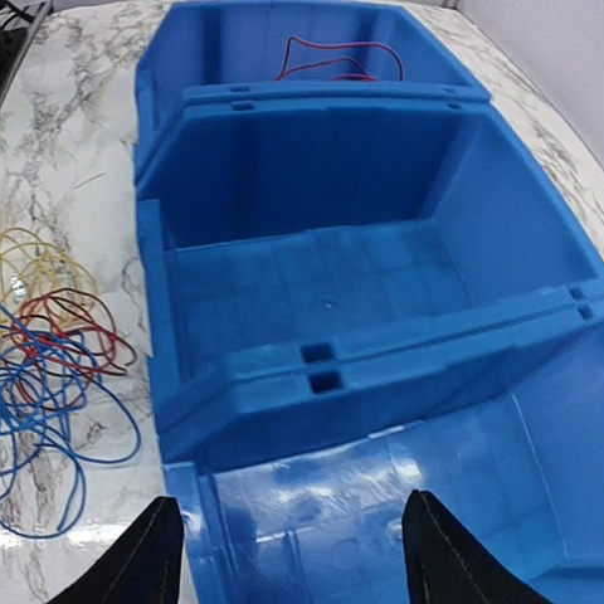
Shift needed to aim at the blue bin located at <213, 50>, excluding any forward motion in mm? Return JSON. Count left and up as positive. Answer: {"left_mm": 64, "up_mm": 134}
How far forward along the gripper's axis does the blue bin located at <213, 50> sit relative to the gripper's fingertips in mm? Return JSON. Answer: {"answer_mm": 314}
